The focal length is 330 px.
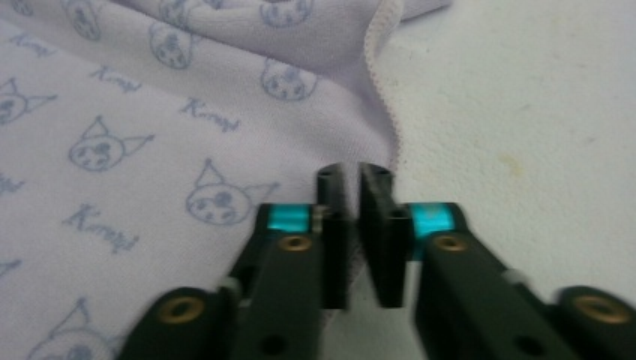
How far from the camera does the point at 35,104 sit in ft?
0.469

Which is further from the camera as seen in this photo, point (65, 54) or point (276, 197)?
point (65, 54)

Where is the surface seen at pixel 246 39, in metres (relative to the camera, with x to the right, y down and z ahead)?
(-0.031, -0.062, 0.143)

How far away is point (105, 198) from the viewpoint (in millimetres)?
106

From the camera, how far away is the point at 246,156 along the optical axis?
0.374 ft

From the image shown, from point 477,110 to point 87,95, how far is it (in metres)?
0.172

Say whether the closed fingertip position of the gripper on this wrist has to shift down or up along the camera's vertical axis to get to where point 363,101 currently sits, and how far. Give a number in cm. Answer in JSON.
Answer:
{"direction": "up", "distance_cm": 3.7}

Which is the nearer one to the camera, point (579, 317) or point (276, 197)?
point (579, 317)

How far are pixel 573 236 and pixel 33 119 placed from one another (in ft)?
0.697

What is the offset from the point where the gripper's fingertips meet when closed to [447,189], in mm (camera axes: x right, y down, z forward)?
(39, -3, 6)

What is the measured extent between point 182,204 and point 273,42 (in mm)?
79

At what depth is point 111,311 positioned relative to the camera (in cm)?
8.8

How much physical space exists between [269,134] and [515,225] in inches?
3.63

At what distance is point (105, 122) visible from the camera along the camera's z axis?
133 millimetres

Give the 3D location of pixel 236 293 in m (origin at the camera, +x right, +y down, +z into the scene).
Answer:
(-0.015, 0.021, 0.059)

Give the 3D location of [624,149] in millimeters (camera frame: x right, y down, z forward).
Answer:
(121, -12, 127)

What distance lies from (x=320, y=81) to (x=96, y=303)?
0.104 meters

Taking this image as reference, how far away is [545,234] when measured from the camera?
10.9 centimetres

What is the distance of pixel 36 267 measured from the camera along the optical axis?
94mm

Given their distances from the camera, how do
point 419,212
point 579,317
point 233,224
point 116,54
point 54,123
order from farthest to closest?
point 116,54
point 54,123
point 233,224
point 419,212
point 579,317

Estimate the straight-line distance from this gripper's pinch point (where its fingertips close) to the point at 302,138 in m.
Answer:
0.026

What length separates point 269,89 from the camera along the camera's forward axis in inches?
5.07

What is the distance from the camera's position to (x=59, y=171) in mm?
116

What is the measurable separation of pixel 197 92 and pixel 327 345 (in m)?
0.110

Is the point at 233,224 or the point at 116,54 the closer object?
the point at 233,224

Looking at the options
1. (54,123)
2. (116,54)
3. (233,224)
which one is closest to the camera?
(233,224)

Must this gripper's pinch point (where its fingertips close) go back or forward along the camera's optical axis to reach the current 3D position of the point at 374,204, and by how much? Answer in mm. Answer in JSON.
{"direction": "back", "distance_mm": 33}
